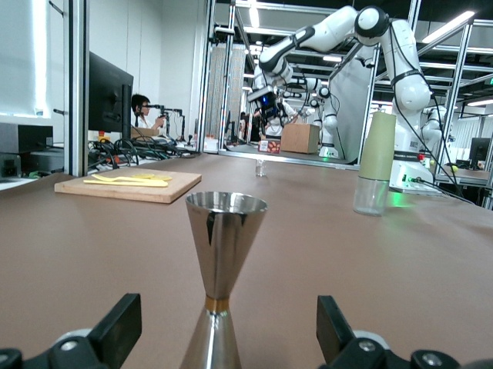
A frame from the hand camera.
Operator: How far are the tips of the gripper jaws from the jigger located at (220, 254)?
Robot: approximately 0.029 metres
